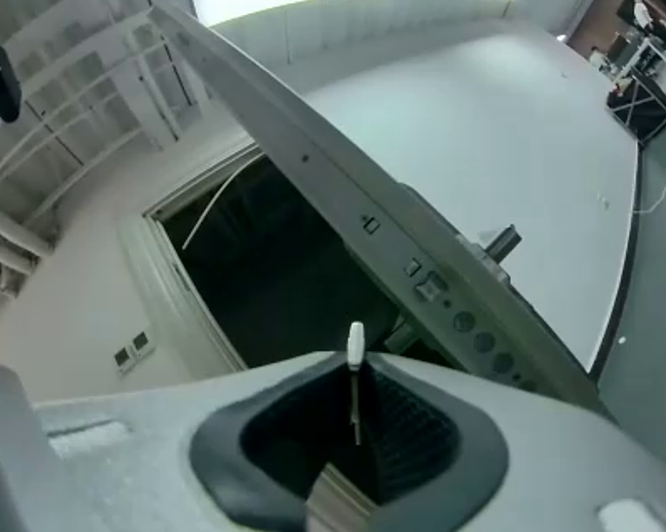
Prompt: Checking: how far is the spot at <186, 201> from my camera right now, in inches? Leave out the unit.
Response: 43.3

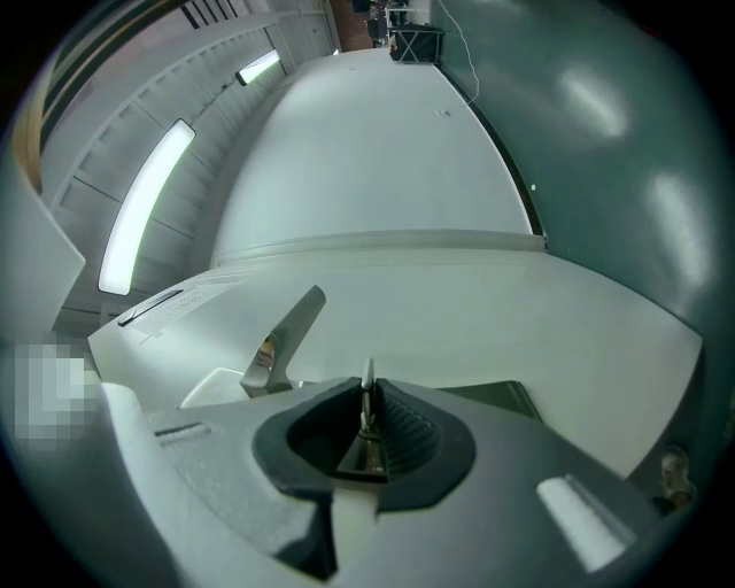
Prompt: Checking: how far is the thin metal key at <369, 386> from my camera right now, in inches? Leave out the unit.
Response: 3.8

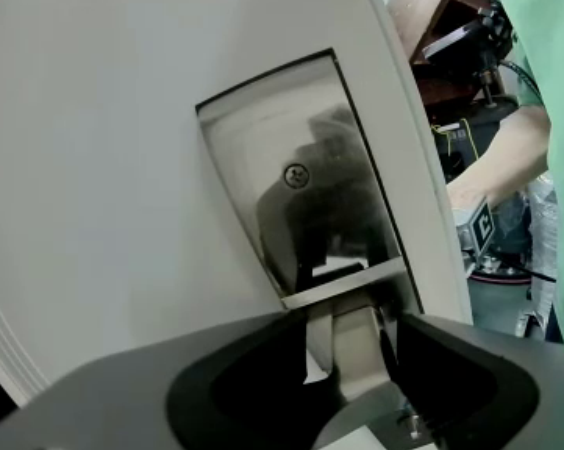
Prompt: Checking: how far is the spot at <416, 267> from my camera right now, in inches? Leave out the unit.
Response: 3.5

